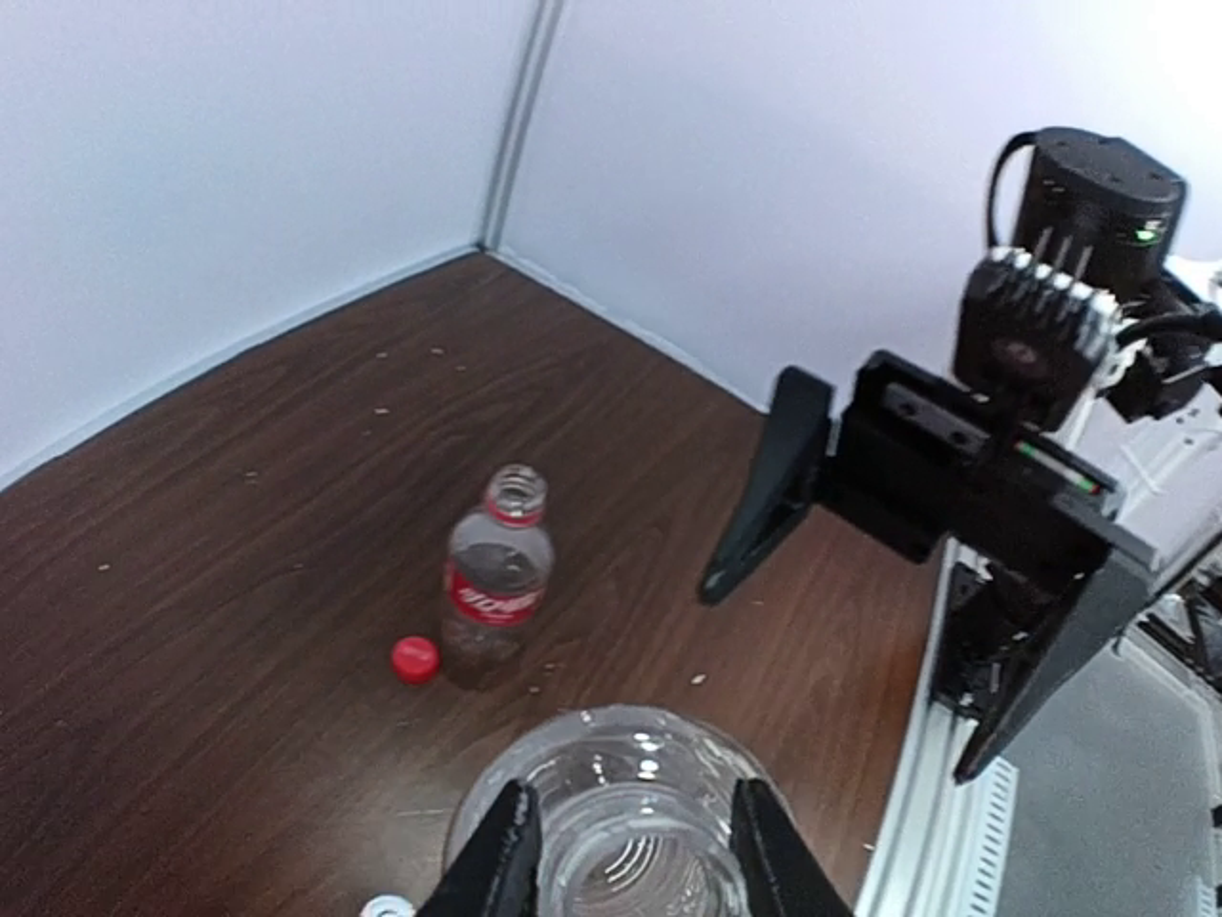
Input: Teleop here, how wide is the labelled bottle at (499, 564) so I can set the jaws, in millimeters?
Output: Around 59 millimeters, I'd say.
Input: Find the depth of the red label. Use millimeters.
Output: That's 354 millimeters.
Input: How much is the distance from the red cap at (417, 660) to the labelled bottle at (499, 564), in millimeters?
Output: Roughly 106 millimeters in a straight line.
